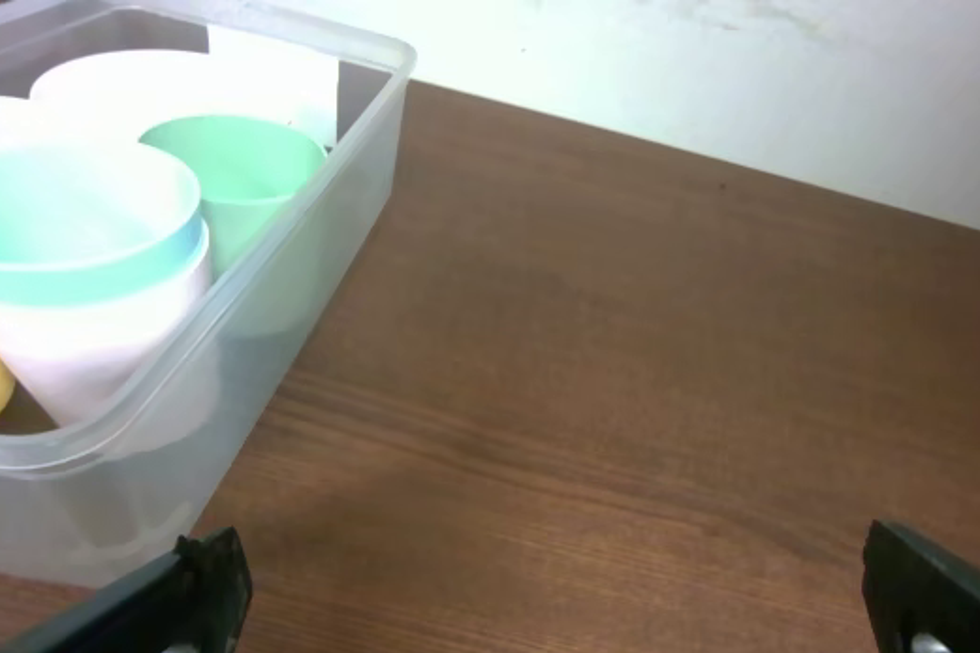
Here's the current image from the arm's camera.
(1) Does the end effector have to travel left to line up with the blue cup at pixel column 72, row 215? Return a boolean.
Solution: true
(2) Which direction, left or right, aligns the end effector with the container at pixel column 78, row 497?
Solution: left
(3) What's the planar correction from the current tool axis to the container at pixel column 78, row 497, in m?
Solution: 0.122m left / 0.033m down
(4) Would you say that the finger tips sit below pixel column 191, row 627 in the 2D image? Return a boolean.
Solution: false
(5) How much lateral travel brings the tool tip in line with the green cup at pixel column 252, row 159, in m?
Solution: 0.137m left
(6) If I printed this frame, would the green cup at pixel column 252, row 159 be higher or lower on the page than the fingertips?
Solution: higher
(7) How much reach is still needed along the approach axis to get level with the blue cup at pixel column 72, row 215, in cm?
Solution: 14.6cm
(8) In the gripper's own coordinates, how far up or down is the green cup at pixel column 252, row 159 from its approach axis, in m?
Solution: 0.029m up
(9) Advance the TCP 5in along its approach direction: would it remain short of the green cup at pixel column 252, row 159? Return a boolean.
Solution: true
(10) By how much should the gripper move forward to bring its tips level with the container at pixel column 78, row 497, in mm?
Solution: 54mm
